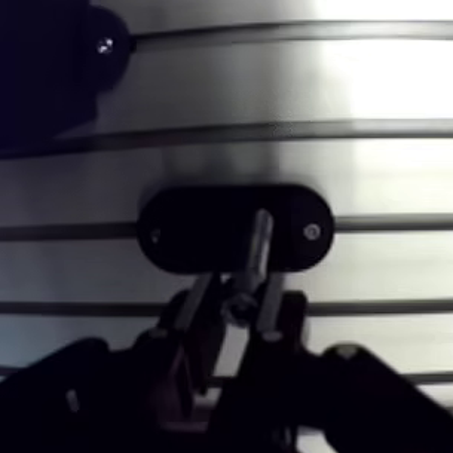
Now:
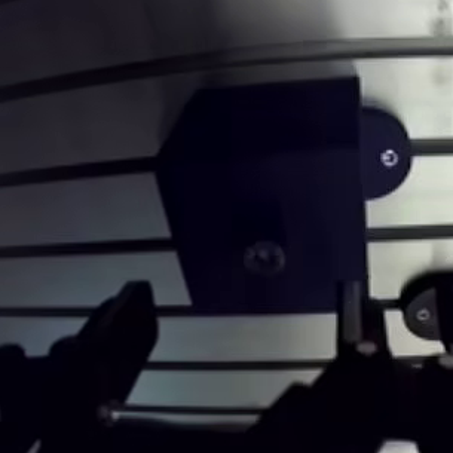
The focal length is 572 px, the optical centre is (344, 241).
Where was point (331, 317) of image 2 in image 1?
[83, 247]
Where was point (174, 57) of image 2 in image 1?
out of view
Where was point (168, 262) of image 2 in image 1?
out of view
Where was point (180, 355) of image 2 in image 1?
out of view
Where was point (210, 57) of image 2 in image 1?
out of view
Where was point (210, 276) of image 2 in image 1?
out of view
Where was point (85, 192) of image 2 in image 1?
out of view
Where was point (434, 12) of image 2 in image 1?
out of view
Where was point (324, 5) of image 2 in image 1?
out of view
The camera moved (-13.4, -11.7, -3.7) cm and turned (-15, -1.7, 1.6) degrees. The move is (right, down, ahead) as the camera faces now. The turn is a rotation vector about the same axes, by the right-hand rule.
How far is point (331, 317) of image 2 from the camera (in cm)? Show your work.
In image 1: (83, 247)
Lens distortion: too large to triangulate
Depth by eye ≈ 33.5 cm
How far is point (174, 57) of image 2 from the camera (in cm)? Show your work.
In image 1: out of view, so can't triangulate
Depth by eye ≈ 24.4 cm
